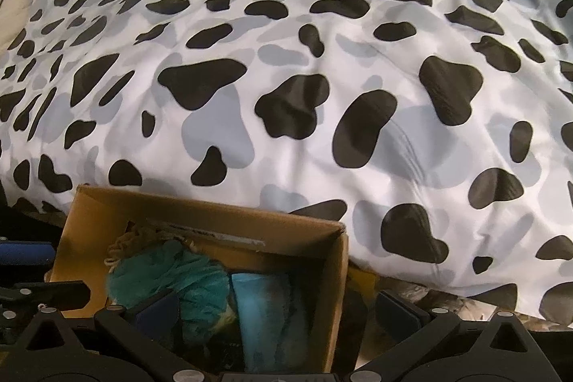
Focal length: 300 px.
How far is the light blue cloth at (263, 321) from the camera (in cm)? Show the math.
Real span: about 6.2 cm
Endpoints: (239, 326), (305, 315)
Span in the image = sqrt((305 - 239)^2 + (326 - 315)^2) = 67 px
Depth = focal length * real span / span in the image = 300 * 6.2 / 67 = 27.8 cm
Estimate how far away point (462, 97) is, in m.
0.23
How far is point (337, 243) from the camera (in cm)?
21.0
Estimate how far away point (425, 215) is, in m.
0.24
